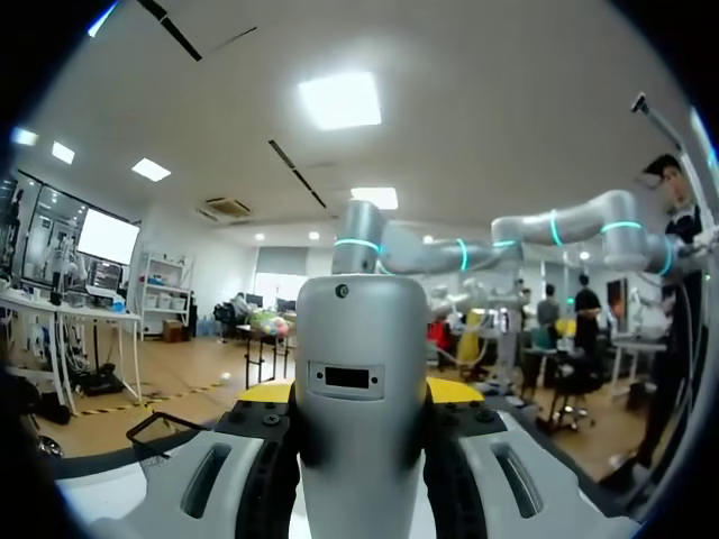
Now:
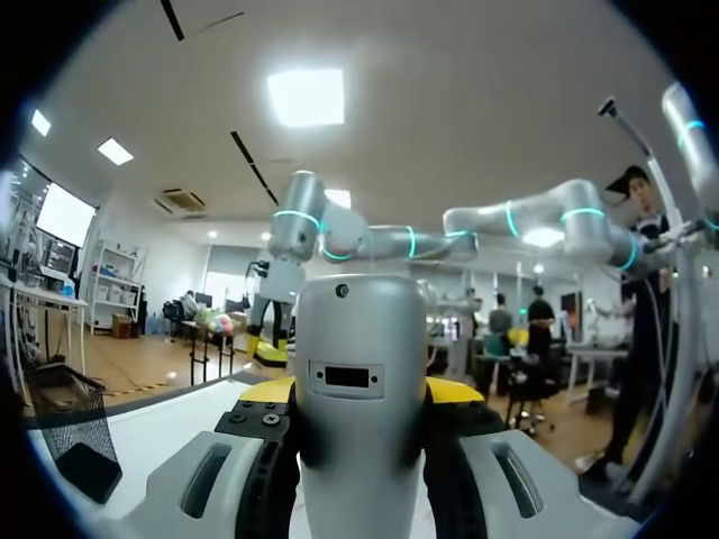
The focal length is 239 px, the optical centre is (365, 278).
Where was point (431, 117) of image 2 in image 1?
[467, 110]
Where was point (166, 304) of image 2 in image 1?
[217, 307]
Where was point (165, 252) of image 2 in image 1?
[213, 257]
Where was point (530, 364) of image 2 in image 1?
[576, 357]
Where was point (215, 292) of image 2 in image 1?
[265, 292]
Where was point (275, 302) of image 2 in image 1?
hidden
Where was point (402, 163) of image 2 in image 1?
[444, 157]
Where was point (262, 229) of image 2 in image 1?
[310, 229]
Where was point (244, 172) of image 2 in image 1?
[286, 177]
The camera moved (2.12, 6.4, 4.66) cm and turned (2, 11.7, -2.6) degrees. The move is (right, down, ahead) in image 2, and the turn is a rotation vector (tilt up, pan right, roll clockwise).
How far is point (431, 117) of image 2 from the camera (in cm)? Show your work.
Match in image 1: (467, 110)
Lens distortion: too large to triangulate
Estimated depth ~ 167.2 cm
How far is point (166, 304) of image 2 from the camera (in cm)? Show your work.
Match in image 1: (217, 307)
Lens distortion: too large to triangulate
Estimated depth ~ 357.7 cm
